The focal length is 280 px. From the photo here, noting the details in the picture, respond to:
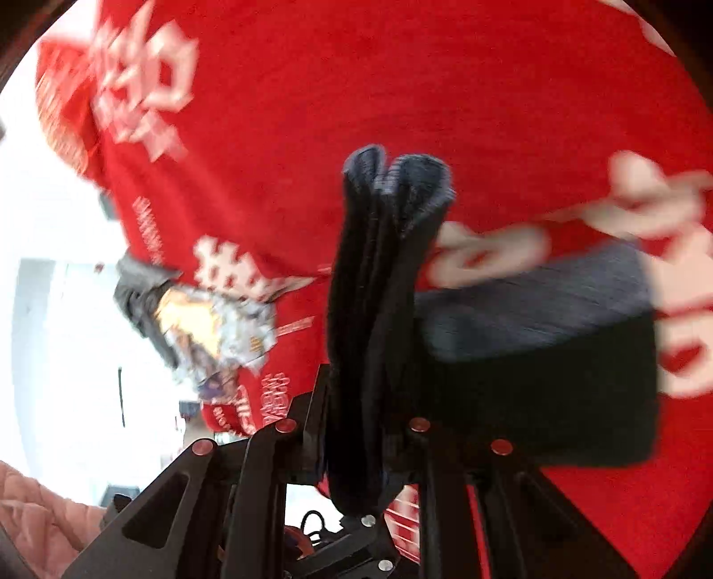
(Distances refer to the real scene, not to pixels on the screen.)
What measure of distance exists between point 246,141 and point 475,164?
230mm

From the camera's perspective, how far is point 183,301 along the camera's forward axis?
0.83 meters

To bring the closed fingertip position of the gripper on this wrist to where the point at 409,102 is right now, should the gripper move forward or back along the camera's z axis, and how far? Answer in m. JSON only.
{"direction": "forward", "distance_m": 0.032}

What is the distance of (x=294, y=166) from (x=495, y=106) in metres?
0.20

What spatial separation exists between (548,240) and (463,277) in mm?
112

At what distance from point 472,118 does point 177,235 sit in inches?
24.28

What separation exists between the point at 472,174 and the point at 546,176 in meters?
0.07

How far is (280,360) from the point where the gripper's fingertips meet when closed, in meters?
0.65

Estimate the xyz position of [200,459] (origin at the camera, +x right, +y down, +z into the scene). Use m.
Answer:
(-0.039, 0.041, 0.055)

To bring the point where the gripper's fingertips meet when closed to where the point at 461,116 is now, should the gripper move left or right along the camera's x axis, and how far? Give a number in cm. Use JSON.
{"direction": "right", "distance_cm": 8.1}

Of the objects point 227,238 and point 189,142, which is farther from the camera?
point 227,238

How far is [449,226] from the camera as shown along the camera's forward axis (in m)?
0.26

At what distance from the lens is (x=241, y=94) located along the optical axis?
7.60 inches

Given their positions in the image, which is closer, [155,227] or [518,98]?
[518,98]

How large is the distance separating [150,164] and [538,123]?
514 millimetres

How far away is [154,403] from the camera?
2.71 metres

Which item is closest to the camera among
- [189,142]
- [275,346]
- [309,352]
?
[189,142]

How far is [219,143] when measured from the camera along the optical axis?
0.836ft

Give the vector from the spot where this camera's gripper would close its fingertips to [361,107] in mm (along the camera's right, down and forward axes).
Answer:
(8, -193, 49)

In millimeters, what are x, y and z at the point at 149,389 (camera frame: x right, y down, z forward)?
(-2646, 1144, 2795)

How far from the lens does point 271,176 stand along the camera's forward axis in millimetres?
279

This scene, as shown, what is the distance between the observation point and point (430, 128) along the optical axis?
0.17 m

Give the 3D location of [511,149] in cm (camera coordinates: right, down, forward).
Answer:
(12.3, -11.7, 15.8)

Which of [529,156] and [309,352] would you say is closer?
[529,156]

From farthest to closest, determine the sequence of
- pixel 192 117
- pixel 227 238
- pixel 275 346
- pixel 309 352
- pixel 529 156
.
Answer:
pixel 275 346
pixel 309 352
pixel 227 238
pixel 192 117
pixel 529 156

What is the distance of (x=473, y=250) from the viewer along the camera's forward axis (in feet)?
0.95

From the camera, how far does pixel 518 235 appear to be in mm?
242
